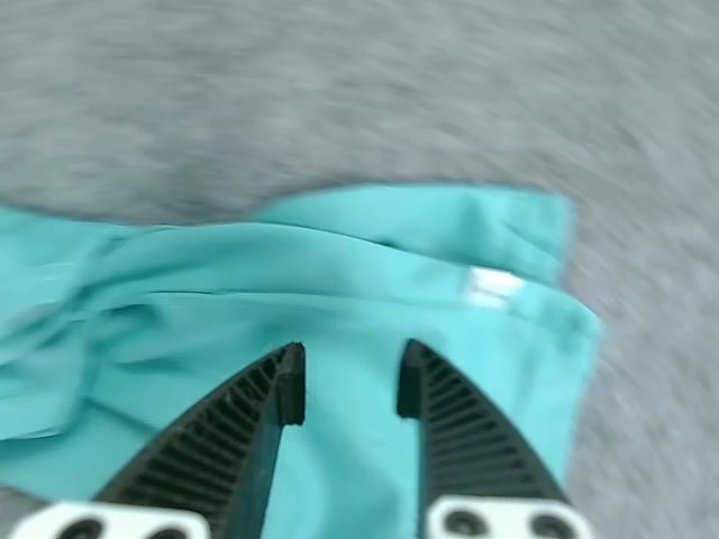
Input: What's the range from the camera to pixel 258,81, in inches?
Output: 9.1 in
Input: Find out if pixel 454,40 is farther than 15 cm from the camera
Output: Yes
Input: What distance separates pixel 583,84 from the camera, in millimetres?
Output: 213 mm
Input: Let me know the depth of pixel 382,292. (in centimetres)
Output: 19.5 cm
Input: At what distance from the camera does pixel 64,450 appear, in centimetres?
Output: 19.9 cm
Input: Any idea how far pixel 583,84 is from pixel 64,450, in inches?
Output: 10.1 in
